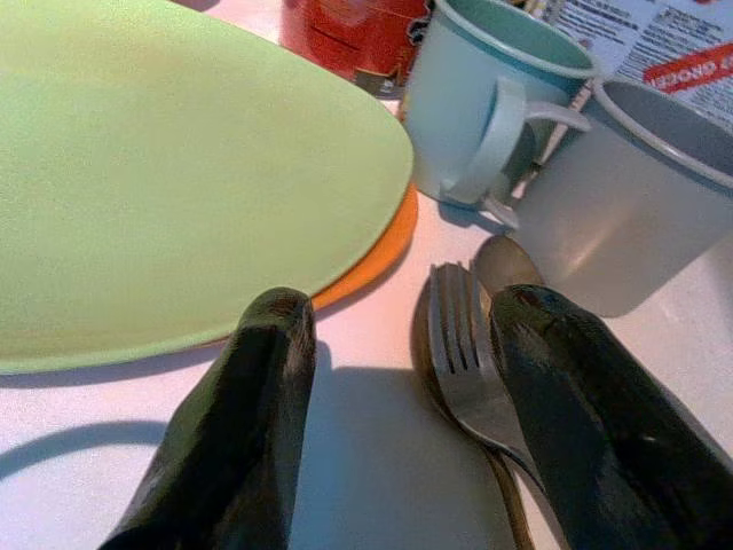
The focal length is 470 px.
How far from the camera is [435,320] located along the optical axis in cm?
16.5

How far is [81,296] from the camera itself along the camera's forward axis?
0.429 ft

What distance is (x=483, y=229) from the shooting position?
235 mm

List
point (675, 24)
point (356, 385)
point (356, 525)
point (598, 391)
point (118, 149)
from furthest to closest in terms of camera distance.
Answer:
point (675, 24) → point (118, 149) → point (356, 385) → point (356, 525) → point (598, 391)

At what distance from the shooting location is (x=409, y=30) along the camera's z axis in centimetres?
27.0

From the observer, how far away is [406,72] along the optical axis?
0.971ft

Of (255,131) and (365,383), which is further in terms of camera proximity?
(255,131)

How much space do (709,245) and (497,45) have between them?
0.117 m

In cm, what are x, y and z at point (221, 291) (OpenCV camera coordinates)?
(-4.3, 0.7, 14.5)

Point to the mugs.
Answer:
(486,114)

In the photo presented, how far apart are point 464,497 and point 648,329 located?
13.8cm

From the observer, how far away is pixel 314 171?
204 mm

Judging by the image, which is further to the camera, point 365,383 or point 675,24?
point 675,24

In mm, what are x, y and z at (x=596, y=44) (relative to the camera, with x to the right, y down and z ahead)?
(129, -122, 248)

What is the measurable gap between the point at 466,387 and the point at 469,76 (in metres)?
0.136

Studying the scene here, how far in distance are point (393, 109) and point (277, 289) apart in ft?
0.739

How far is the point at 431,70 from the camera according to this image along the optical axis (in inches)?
8.62

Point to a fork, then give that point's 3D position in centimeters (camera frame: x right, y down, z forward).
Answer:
[472,367], at (3.8, 3.3, 15.3)

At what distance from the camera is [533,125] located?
19.9cm
